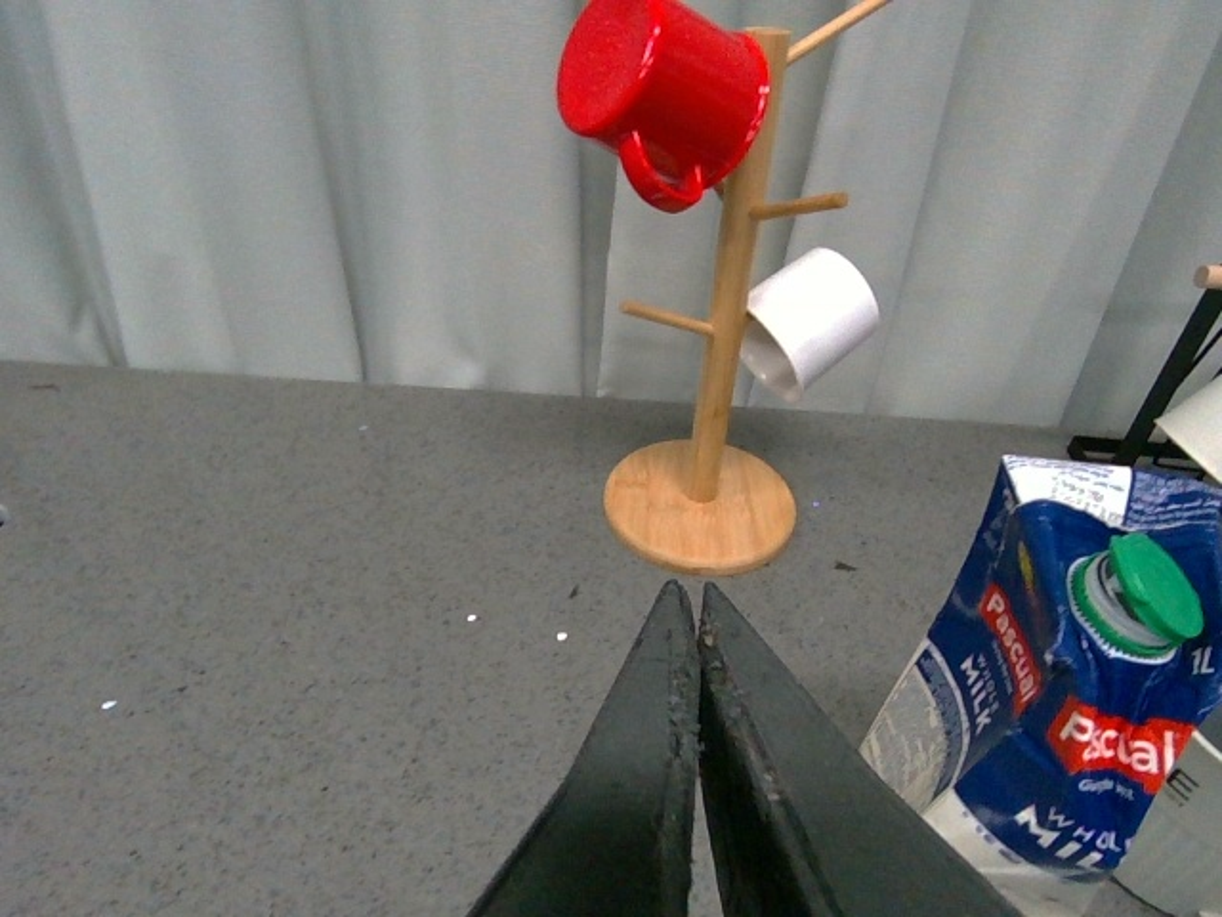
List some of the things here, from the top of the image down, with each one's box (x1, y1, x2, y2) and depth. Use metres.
red mug: [558, 0, 769, 212]; 0.318 m
wooden mug tree: [603, 0, 890, 575]; 0.514 m
white mug: [741, 248, 880, 403]; 0.433 m
blue milk carton: [861, 457, 1222, 913]; 0.202 m

